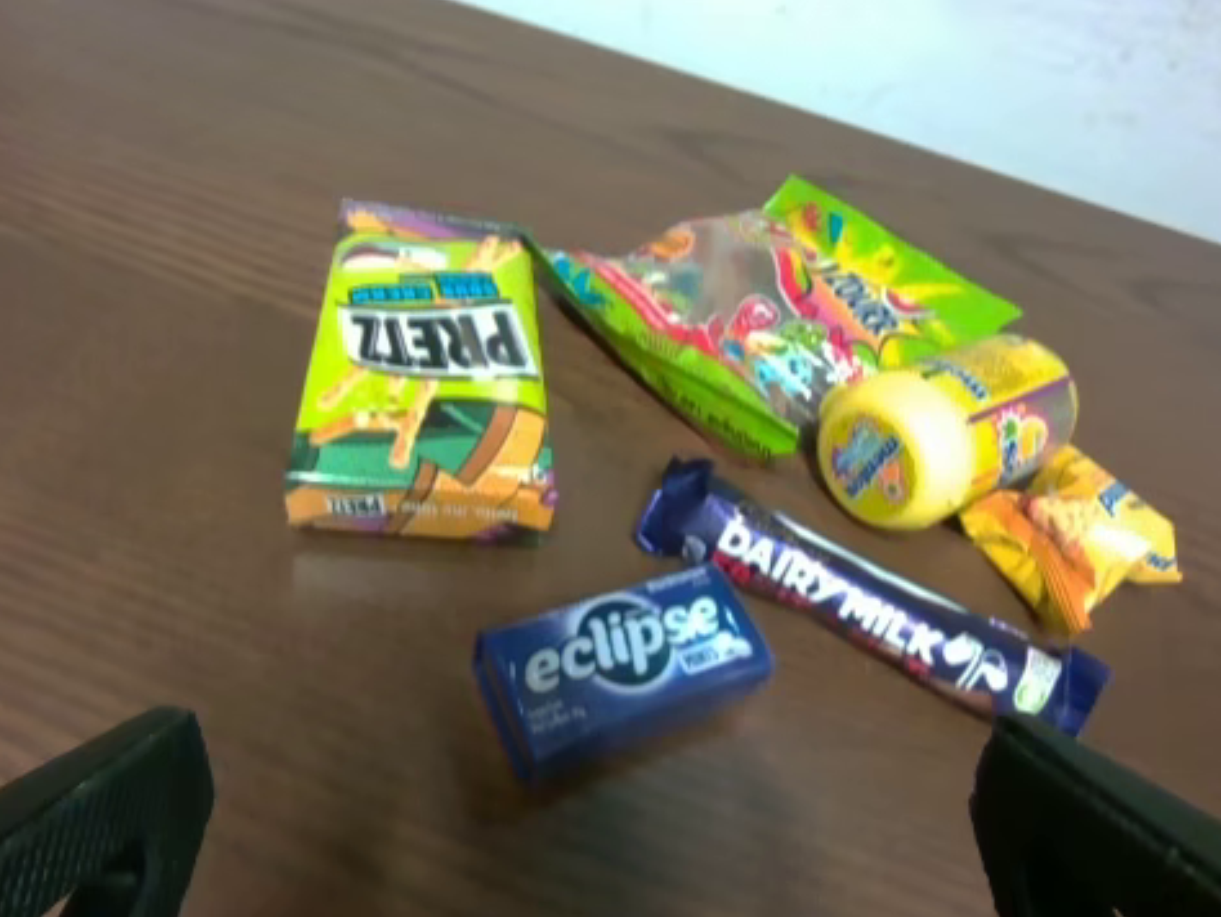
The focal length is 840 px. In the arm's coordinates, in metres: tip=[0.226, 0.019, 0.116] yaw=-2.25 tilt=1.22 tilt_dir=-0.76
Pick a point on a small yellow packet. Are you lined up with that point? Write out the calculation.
Small yellow packet: at (1075, 537)
Spot straight below the gripper: below the picture
Gap right in the picture: about 0.186 m
Gap up in the picture: about 0.131 m
Picture right, in the arm's axes = (cos(yaw), sin(yaw)) = (cos(-2.25), sin(-2.25)) = (-0.628, -0.778)
Picture up, in the arm's axes = (-sin(yaw), cos(yaw)) = (0.778, -0.628)
Move = gap right * picture right + gap up * picture up = 0.186 * (-0.628, -0.778) + 0.131 * (0.778, -0.628) = (-0.015, -0.227) m
New position = tip + move = (0.226, 0.019) + (-0.015, -0.227) = (0.211, -0.208) m
Distance to move = sqrt((-0.015)^2 + (-0.227)^2) = 0.227 m
Lined up (within 0.02 m)? 0.227 >= 0.02, so no
